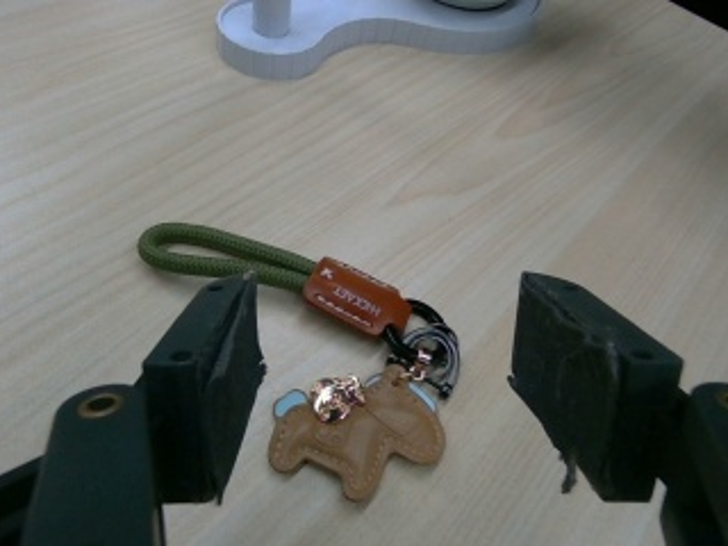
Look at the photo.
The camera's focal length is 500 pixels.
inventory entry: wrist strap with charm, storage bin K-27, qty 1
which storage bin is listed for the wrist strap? it's listed in storage bin K-27.
How far is pixel (697, 203) beyond pixel (135, 296) as seen from the camera? I need it in millimetres. Format: JSON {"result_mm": 92}
Range to pixel (476, 435)? I need it in millimetres. Format: JSON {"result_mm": 172}
Give me the direct distance from the keychain at (378, 422) to pixel (424, 501). I need it in millimetres. Format: JSON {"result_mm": 28}
Tell me how far into the scene the keychain at (378, 422) sits, measured from the camera. I need it in millimetres. Format: JSON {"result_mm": 163}
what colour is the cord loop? olive green
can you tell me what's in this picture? a keychain with a green cord strap and a tan animal-shaped charm lies on a light wood-grain surface between two dark gripper fingers, with part of a pale grey object behind it.
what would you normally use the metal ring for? holding keys together
